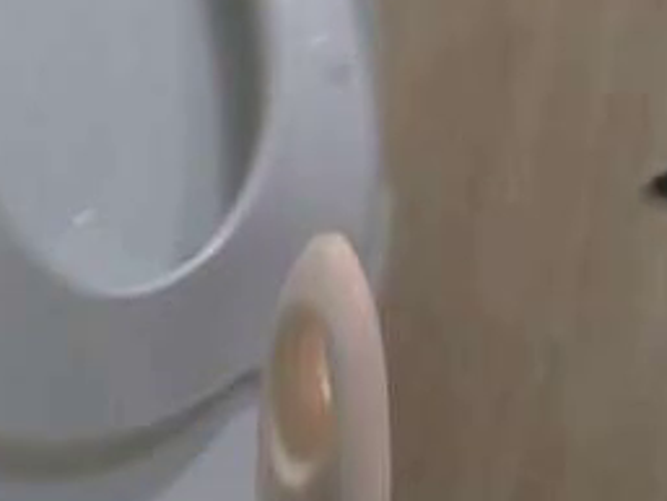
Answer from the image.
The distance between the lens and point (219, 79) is 52 cm.
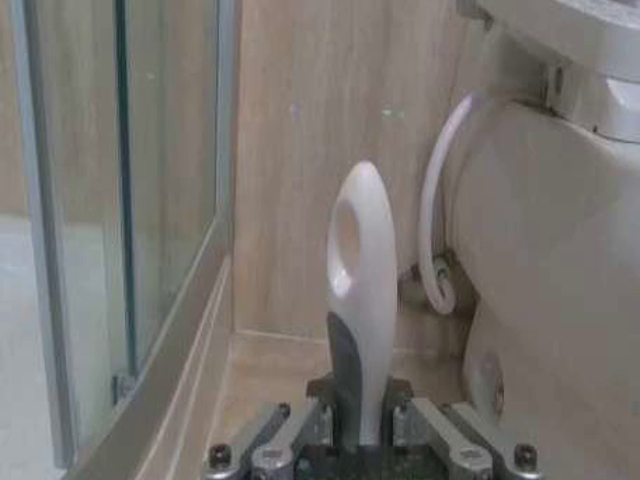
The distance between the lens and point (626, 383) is 38 cm.
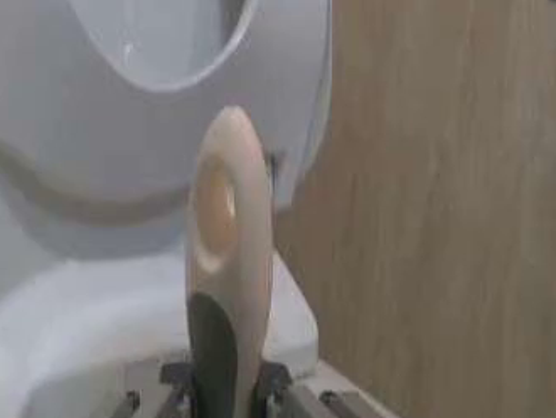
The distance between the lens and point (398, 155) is 80 cm.
